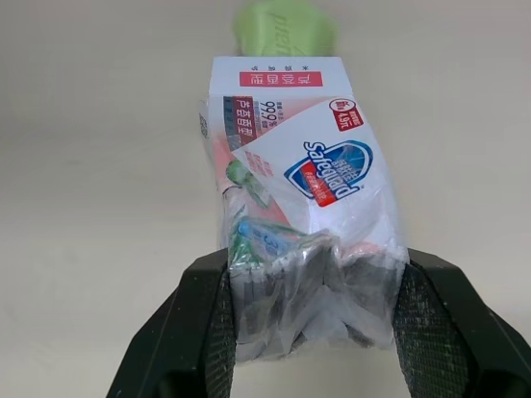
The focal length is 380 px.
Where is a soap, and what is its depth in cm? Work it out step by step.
Pixel: (284, 29)
Opposite edges: (233, 28), (335, 28)
Span in the image = 335 − 233 = 102 px
Actual span ≈ 4.9 cm
Depth = focal length × actual span ÷ span in the image = 380 × 4.9 ÷ 102 = 18.3 cm
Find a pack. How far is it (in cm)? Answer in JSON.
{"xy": [299, 173], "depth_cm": 10.5}
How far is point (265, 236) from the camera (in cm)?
8.7
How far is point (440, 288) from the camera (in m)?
0.071
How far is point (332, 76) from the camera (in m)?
0.136
